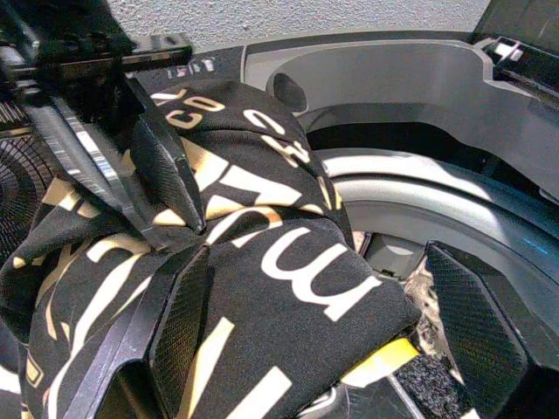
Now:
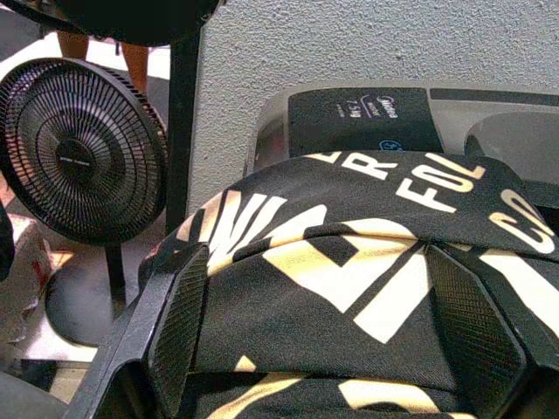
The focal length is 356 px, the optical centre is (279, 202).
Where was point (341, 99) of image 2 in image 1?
[172, 67]
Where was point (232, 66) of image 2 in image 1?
hidden
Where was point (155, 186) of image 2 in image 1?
hidden
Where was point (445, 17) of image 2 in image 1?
out of view
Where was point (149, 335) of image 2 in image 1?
on the gripper
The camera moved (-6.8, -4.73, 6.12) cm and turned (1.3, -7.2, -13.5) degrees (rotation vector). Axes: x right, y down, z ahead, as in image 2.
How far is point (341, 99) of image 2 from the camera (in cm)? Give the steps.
Match in image 1: (172, 67)
Lens distortion: small
Corrected for the turn = (172, 67) rotated by (-1.3, 7.2, 13.5) degrees = (252, 64)
Disparity in x = 252 − 341 = -89 px
Pixels from centre = 252 − 279 = -27 px
Depth = (focal length × move right − pixels from centre × move ahead) ÷ disparity = (356 × (-6.8) − (-27) × 6.12) ÷ (-89) = (-2420.8 − (-165.24)) ÷ (-89) = -2255.56 ÷ (-89) = 25.3 cm
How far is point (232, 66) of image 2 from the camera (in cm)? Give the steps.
Match in image 1: hidden, so can't triangulate
Estimated depth ≈ 40.7 cm
